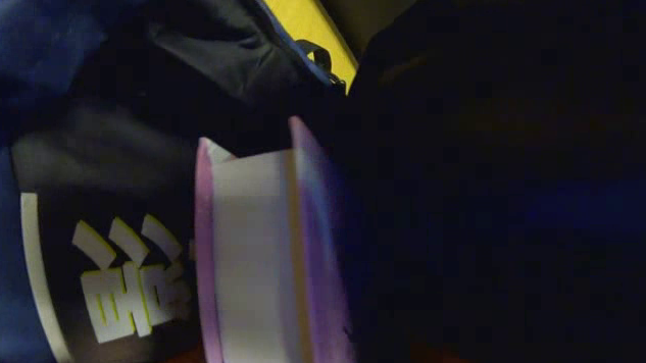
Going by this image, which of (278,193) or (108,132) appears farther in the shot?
(108,132)

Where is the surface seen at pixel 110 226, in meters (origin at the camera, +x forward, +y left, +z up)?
(0.096, 0.075, -0.017)

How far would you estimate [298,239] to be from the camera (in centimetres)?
6.8

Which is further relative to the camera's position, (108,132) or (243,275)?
(108,132)

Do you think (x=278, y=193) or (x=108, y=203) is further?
(x=108, y=203)

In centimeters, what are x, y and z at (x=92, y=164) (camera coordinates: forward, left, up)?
(9.5, 8.2, 0.8)

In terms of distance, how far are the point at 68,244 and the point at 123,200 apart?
0.097 feet

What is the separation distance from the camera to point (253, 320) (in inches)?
2.56

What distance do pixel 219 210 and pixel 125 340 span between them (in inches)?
2.90

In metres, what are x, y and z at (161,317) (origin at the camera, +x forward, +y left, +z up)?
(0.105, 0.063, -0.059)

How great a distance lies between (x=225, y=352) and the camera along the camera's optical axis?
0.065 metres

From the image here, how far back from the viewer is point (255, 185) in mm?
74

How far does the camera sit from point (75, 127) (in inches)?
3.53

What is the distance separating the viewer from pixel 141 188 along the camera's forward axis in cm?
11.2

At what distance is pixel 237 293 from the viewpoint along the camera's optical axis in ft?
0.222

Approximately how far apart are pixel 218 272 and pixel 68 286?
59 mm

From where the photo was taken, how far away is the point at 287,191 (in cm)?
7.2

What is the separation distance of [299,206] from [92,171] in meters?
0.080

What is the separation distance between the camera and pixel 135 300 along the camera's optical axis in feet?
0.316

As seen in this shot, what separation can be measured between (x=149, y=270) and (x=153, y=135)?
6.1 centimetres
